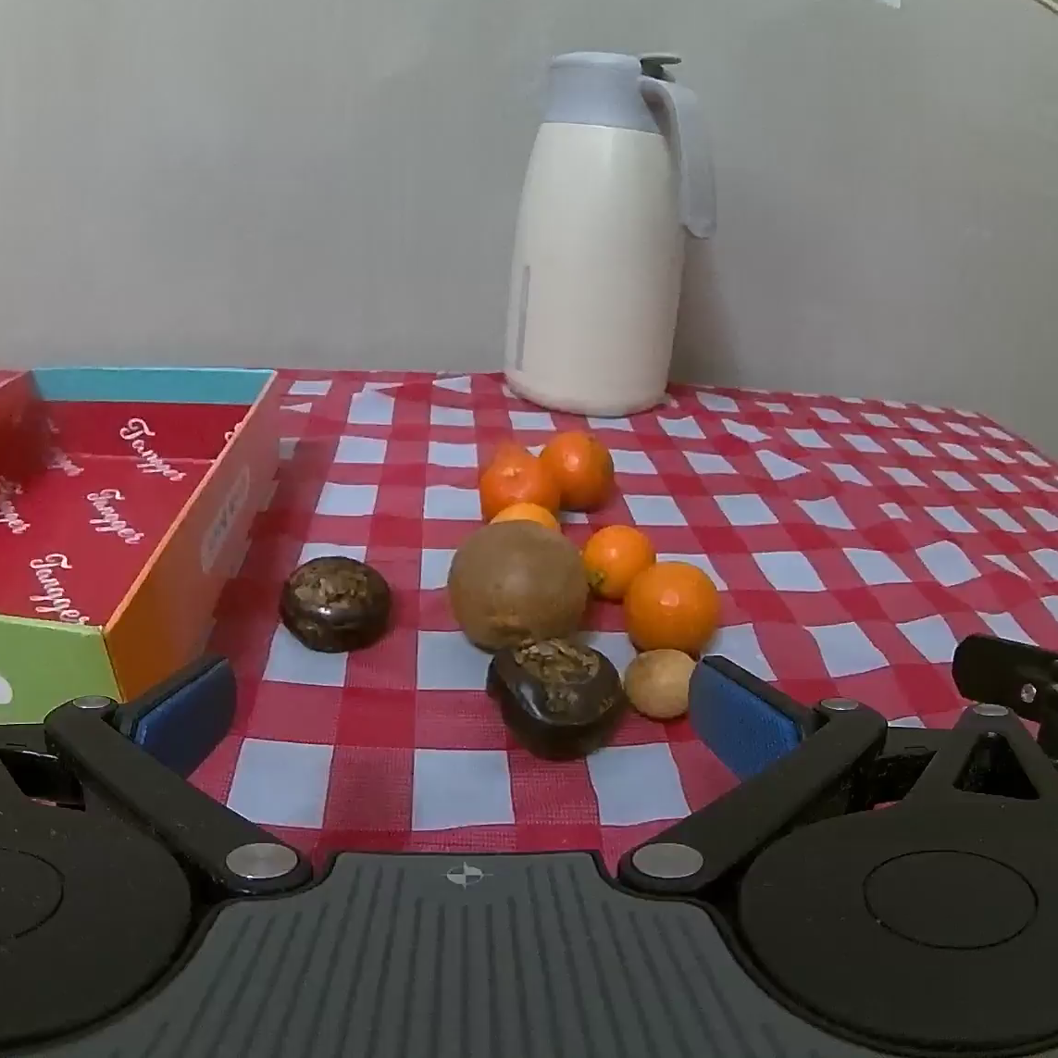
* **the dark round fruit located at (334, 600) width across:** 4cm
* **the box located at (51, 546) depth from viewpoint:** 29cm
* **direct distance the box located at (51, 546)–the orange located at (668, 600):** 28cm
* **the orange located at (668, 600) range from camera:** 25cm
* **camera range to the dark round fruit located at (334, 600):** 25cm
